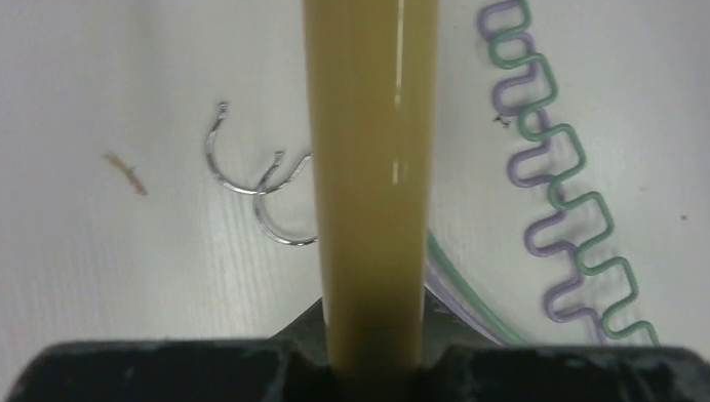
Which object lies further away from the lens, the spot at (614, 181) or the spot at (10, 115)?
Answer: The spot at (614, 181).
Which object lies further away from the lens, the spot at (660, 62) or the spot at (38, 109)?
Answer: The spot at (660, 62).
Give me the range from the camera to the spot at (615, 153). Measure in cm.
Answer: 28.9 centimeters.
